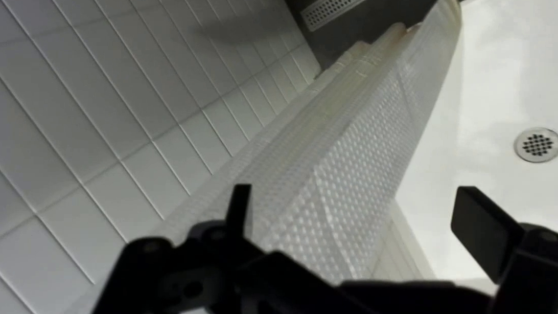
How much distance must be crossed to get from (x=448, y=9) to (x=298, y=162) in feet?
2.32

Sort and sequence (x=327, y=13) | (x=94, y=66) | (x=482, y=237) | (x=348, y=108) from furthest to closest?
1. (x=327, y=13)
2. (x=94, y=66)
3. (x=348, y=108)
4. (x=482, y=237)

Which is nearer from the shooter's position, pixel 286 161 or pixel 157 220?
pixel 286 161

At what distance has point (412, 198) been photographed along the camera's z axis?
1.37 metres

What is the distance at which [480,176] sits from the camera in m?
1.21

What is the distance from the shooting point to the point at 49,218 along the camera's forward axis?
0.53 m

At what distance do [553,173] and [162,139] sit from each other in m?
1.11

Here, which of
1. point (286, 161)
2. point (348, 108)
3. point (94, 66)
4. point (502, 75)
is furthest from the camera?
point (502, 75)

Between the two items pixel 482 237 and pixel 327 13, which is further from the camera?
pixel 327 13

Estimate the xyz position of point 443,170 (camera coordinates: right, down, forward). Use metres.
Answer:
(0.556, 0.044, 1.258)

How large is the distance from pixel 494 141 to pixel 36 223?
1.18 metres

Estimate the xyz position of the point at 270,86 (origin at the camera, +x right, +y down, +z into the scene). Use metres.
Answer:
(-0.024, -0.191, 1.021)

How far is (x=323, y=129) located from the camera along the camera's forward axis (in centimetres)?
38.1

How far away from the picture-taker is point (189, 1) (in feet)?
2.83

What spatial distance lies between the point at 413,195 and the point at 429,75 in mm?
830

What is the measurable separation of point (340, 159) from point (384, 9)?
0.91 meters

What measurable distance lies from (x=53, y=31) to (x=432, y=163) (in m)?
1.12

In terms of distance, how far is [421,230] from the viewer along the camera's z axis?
142.2 cm

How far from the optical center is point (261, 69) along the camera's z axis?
3.308 ft

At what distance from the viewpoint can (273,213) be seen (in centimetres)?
26.6

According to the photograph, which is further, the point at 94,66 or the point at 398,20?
the point at 398,20

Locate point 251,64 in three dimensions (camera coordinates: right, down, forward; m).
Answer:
(-0.071, -0.241, 0.981)

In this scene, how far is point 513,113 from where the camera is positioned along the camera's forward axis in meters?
1.07
